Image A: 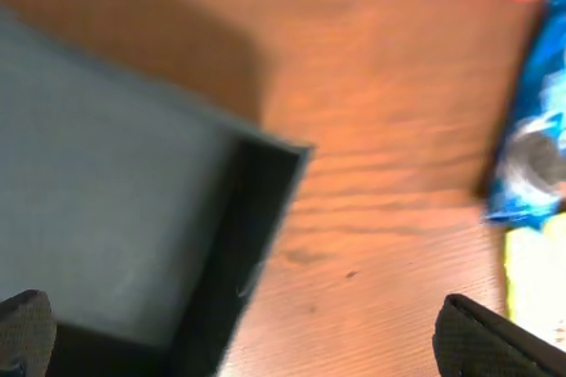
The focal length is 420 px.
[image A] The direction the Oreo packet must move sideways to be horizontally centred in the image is left.
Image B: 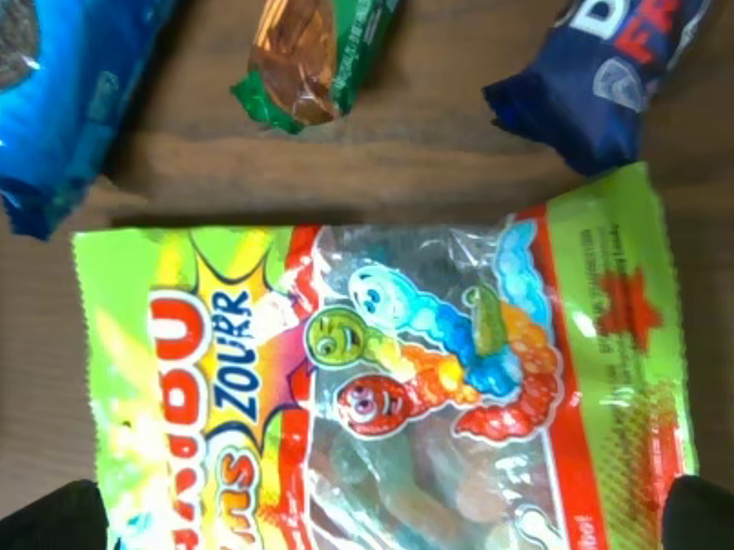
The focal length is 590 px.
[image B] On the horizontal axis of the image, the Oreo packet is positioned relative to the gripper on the left.
